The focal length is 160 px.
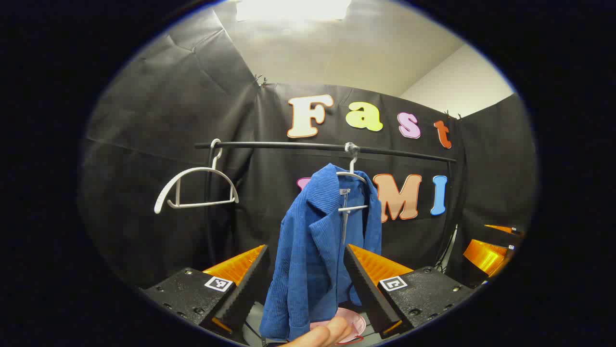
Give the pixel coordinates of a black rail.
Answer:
[327, 147]

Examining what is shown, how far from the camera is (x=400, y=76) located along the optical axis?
150.6cm

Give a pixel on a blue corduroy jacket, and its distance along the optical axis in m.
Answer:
(317, 246), 0.208 m

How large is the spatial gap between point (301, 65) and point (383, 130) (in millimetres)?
1798

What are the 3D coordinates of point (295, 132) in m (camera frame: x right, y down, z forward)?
(-0.067, -0.279, 0.830)

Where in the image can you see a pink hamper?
(353,323)

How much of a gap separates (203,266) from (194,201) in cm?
30.1

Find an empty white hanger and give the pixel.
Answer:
(197, 190)

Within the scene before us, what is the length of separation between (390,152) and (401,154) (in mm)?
47

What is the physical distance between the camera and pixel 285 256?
212 mm

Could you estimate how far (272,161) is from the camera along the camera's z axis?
2.648ft

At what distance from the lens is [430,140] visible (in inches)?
31.83

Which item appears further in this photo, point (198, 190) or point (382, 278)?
point (198, 190)

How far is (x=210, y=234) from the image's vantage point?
307 mm

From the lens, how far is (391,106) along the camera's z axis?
0.862 m

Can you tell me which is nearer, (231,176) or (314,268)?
(314,268)

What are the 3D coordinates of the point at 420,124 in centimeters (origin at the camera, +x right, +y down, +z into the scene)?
(82.3, -42.5, 83.4)

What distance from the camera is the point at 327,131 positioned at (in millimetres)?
822

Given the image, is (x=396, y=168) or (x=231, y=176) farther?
(x=396, y=168)

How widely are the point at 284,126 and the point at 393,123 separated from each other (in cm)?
69.9

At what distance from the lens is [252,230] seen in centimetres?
71.5
